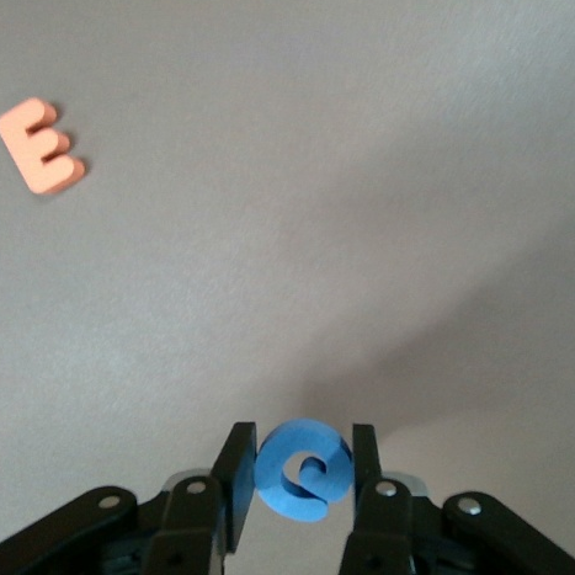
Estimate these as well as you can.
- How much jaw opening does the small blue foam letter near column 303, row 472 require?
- roughly 3.3 cm
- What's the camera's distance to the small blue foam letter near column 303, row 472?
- Close to 15.4 cm.
